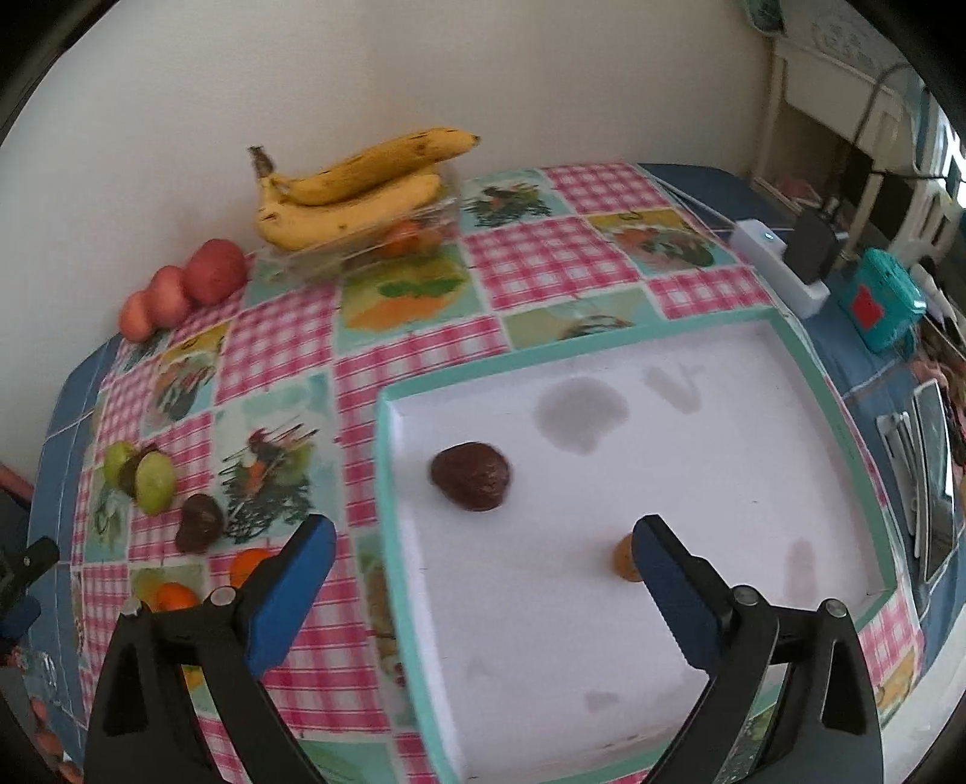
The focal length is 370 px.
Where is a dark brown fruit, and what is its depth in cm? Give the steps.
Location: (470, 476)
Endpoints: (447, 448), (502, 503)
Span in the image = √((502 − 447)² + (503 − 448)²) = 78 px
Real span ≈ 4.0 cm
Depth = focal length × real span / span in the image = 370 × 4.0 / 78 = 19.0 cm
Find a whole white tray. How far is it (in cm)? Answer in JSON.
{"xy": [398, 423], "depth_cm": 22.6}
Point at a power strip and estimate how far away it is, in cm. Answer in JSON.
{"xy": [779, 266], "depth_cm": 24.2}
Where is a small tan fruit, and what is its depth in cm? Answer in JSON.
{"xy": [622, 558], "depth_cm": 16.1}
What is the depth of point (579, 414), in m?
0.218
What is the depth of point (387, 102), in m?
0.288
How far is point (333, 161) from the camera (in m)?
0.331
